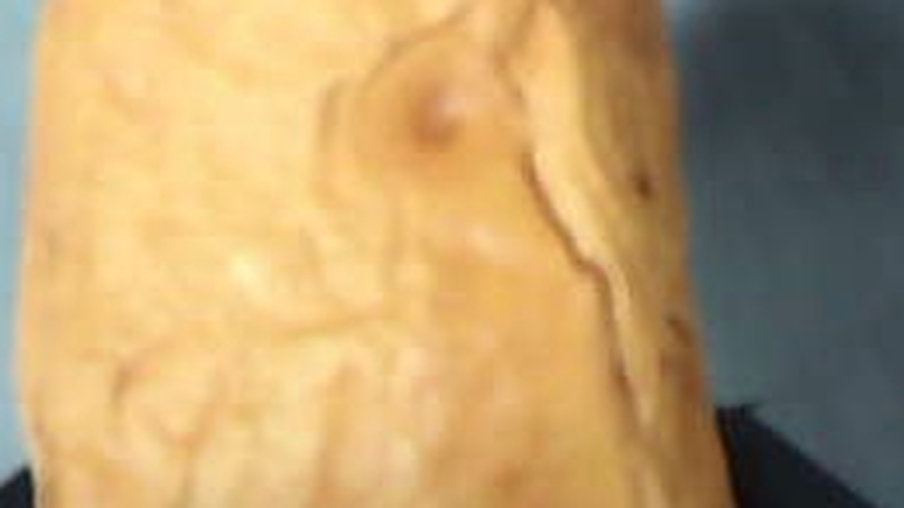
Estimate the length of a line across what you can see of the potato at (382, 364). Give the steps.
Real span ≈ 4.3 cm
Edge pixels: (21, 416), (696, 320)
Span in the image = √((696 - 21)² + (416 - 320)²) = 682 px
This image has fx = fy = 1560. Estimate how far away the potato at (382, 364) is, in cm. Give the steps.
Distance = focal length · real span / span in the image = 1560 · 4.3 / 682 = 9.8 cm
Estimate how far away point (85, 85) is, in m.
0.105
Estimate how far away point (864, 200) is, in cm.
18.9
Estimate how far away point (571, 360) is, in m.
0.091
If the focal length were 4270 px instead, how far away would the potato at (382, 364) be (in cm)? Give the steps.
Distance = focal length · real span / span in the image = 4270 · 4.3 / 682 = 26.9 cm
